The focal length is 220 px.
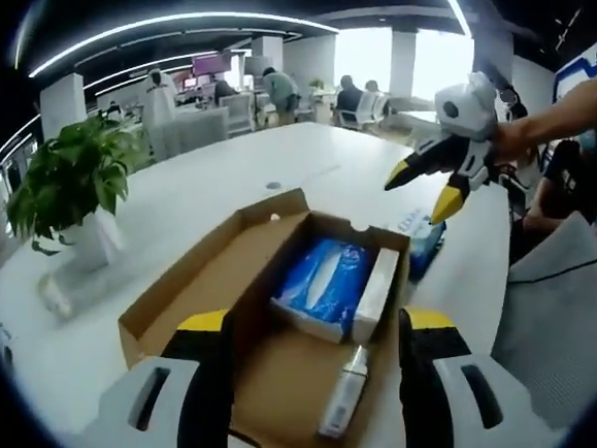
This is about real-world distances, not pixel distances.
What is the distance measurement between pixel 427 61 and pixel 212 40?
5.540 meters

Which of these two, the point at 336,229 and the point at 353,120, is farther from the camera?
the point at 353,120

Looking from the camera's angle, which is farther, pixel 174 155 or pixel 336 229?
pixel 174 155

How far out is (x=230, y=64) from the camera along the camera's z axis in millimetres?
2522

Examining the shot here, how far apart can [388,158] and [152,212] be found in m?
0.817

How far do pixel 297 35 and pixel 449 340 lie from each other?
7130 mm

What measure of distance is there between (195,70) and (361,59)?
3942 millimetres

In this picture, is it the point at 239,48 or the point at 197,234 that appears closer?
the point at 197,234

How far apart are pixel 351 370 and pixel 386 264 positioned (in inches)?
5.54

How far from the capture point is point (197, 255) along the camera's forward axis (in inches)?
12.78

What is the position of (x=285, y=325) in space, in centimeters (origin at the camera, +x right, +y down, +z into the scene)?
(-1.9, 13.3, 26.5)

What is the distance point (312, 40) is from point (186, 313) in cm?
678.6

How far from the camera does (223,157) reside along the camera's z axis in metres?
0.796

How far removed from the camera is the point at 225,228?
14.78 inches

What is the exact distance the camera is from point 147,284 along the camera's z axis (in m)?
0.314

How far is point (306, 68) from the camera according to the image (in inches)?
201.71

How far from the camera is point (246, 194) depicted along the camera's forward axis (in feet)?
1.800

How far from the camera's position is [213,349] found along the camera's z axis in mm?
69

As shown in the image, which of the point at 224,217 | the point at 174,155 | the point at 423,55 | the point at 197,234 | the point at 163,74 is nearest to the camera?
the point at 197,234

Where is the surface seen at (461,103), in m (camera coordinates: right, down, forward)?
(0.184, -0.137, 0.169)

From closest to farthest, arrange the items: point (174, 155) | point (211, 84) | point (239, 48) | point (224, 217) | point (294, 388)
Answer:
point (294, 388) → point (224, 217) → point (174, 155) → point (211, 84) → point (239, 48)

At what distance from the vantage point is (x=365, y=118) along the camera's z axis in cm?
303.8

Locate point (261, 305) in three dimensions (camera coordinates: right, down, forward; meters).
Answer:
(-0.044, 0.095, 0.243)
